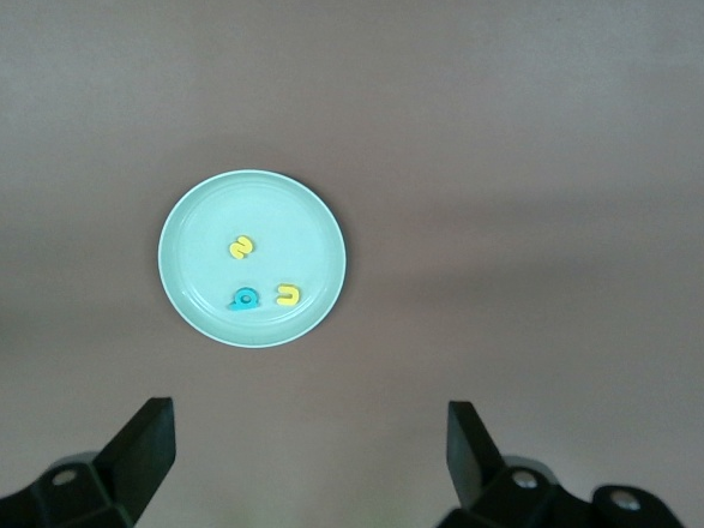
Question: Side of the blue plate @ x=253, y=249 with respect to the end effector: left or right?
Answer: left

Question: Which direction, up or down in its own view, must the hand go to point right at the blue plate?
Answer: up

